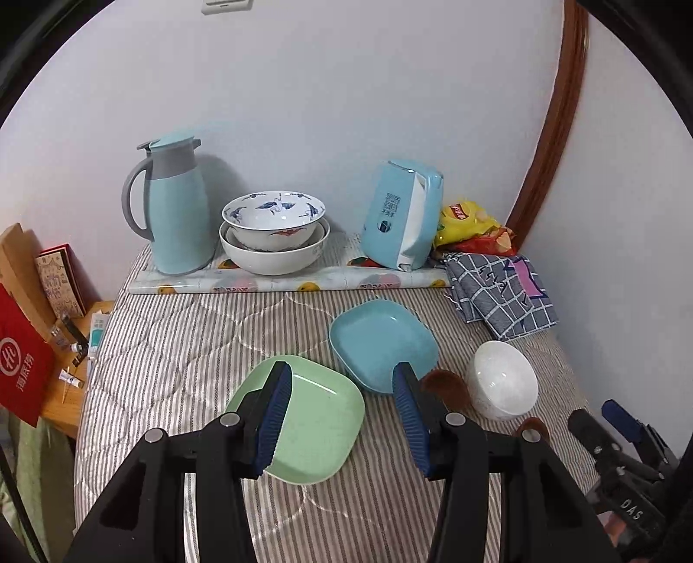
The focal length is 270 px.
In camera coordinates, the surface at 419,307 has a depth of 465 mm.
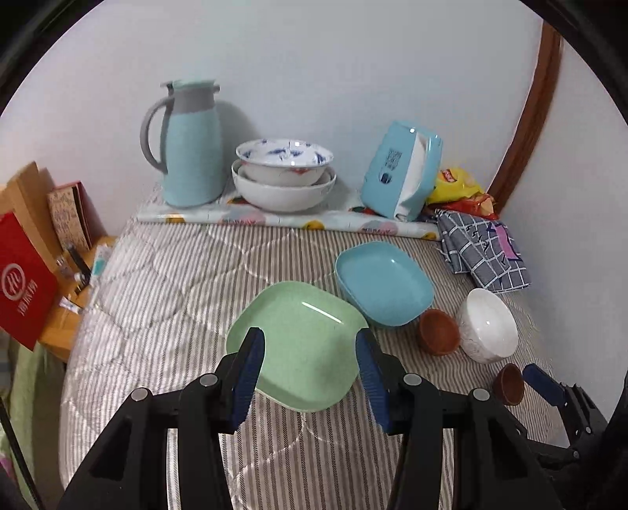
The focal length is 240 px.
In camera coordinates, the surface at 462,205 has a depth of 498 mm.
